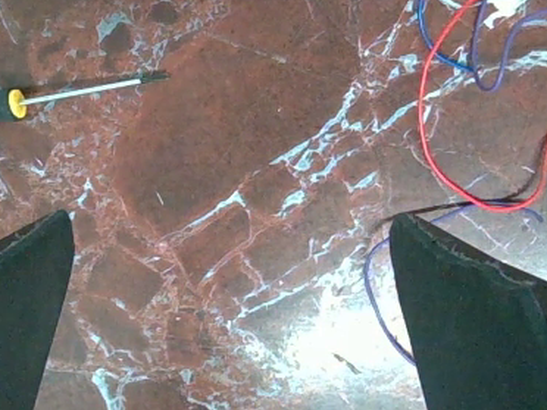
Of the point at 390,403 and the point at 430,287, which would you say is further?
the point at 390,403

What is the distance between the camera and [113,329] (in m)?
0.309

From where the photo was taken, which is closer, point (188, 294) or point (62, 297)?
point (62, 297)

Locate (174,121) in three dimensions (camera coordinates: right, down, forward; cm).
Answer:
(-4.9, -4.1, 27.7)

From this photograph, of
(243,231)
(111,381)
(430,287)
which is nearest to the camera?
(430,287)

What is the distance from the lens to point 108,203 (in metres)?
0.291

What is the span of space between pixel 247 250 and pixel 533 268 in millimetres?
135

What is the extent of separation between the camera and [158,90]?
274mm

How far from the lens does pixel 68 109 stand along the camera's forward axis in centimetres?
28.0

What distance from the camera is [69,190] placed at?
0.954ft

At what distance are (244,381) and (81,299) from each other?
0.097 meters

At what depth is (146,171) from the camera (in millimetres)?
285

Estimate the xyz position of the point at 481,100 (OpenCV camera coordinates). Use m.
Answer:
(0.094, -0.047, 0.263)

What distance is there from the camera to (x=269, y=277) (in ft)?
0.964

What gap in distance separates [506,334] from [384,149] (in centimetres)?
18.8

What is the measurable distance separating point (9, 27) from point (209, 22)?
102 mm

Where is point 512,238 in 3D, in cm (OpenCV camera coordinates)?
(11.1, 1.5, 27.9)

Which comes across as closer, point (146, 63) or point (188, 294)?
point (146, 63)

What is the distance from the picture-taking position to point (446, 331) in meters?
0.116

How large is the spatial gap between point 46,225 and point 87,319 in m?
0.194

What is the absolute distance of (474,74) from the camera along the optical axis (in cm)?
26.1

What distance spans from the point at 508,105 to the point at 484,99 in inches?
0.42

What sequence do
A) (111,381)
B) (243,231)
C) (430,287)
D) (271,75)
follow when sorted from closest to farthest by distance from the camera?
1. (430,287)
2. (271,75)
3. (243,231)
4. (111,381)
